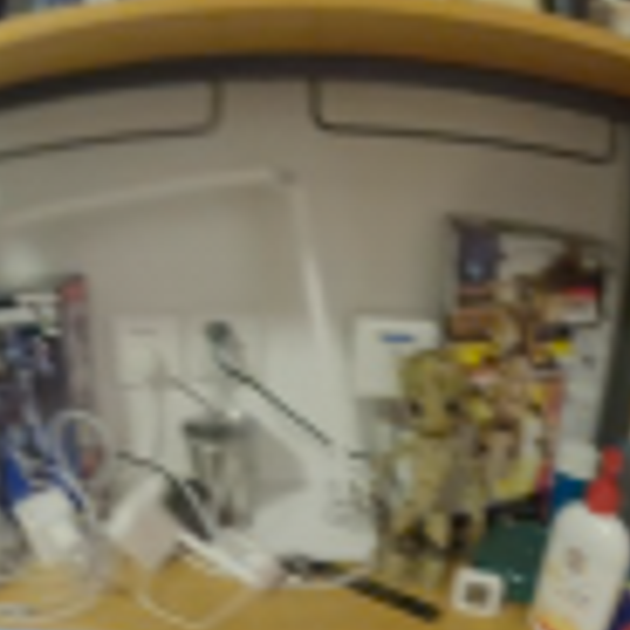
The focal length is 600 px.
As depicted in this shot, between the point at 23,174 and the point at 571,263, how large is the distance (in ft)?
2.088

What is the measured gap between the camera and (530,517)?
26.39 inches

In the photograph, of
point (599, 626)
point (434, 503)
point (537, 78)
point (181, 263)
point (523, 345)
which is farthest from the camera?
point (181, 263)

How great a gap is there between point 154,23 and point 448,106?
364mm

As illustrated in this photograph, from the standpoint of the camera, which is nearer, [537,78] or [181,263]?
[537,78]

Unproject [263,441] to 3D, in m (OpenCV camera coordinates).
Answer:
(-0.064, 0.155, 0.729)

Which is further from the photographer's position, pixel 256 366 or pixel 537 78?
pixel 256 366

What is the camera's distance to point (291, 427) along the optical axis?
0.727 metres

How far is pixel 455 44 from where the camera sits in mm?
452

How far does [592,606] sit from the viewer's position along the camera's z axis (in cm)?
43.4

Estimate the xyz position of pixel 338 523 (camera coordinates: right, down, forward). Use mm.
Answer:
(28, 239, 663)

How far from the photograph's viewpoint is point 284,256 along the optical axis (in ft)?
2.258

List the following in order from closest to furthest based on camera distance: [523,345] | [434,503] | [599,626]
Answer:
[599,626]
[434,503]
[523,345]

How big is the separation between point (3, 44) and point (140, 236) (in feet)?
1.093

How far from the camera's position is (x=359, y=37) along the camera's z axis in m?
0.460

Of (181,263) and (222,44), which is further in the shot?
(181,263)

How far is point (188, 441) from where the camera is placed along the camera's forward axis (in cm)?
64.2

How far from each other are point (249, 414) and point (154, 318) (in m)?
0.161

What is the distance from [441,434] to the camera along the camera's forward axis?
60.9 centimetres

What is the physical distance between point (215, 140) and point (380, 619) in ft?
1.777

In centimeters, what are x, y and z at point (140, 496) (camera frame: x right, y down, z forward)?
(-18.5, 18.3, 59.0)

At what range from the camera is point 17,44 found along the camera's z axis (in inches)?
14.87

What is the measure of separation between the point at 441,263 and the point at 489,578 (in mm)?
356
